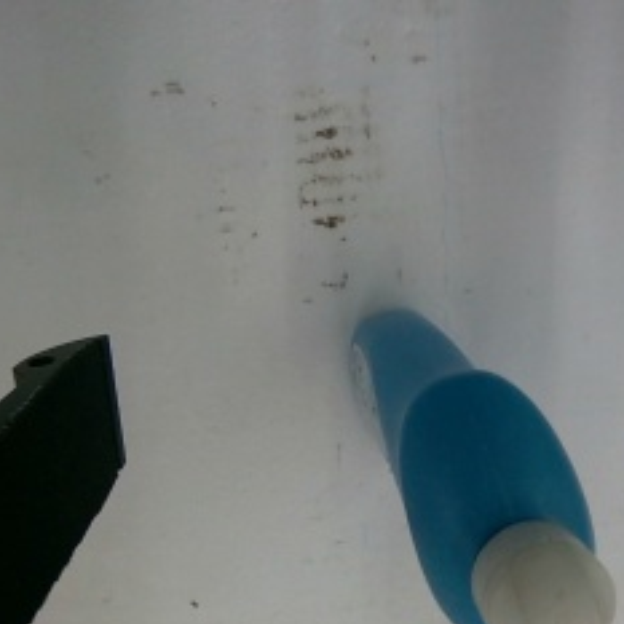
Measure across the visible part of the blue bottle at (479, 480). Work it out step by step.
Physical span ≈ 4.8 cm
Edges: (406, 507), (562, 450)
Span in the image = √((562 − 406)² + (507 − 450)²) = 166 px
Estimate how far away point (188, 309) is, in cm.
31.1
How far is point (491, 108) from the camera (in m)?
0.31
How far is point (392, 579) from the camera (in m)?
0.34
